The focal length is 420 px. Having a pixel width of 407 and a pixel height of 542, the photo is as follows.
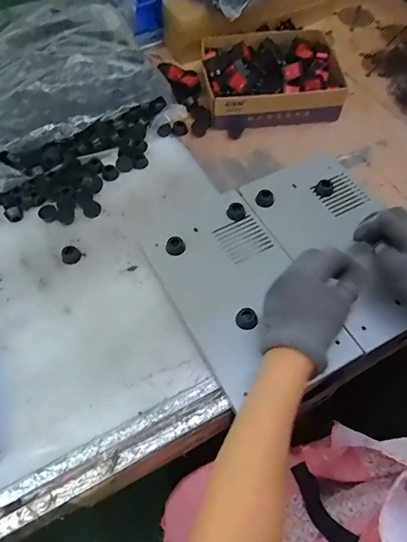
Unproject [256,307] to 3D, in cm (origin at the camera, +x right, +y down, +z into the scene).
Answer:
(6.2, 4.3, 48.8)

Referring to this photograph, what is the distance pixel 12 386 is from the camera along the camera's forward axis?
18.33 inches

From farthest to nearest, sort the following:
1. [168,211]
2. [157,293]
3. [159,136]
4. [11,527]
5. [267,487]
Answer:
[159,136], [168,211], [157,293], [11,527], [267,487]

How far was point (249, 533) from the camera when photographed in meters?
0.32

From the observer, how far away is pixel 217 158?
621mm

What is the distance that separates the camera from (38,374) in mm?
472

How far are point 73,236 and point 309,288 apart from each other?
1.068 feet

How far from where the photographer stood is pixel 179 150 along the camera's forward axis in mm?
634

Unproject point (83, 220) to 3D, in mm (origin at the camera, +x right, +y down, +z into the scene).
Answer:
(-164, -70, 572)

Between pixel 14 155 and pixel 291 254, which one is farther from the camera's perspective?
pixel 14 155

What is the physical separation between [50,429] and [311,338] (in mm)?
289

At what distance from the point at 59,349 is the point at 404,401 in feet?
1.60

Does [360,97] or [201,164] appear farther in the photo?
[360,97]

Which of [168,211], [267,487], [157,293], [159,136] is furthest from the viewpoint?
[159,136]

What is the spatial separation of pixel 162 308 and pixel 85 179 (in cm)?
21.7

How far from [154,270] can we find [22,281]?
0.555 feet

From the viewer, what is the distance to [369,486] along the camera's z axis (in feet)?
1.66

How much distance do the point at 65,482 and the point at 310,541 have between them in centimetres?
27.2

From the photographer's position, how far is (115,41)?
67.6 centimetres

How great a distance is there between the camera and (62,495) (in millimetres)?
407

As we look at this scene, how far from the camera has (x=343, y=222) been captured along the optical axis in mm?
556

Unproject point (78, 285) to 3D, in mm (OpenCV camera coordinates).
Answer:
(-158, 19, 527)
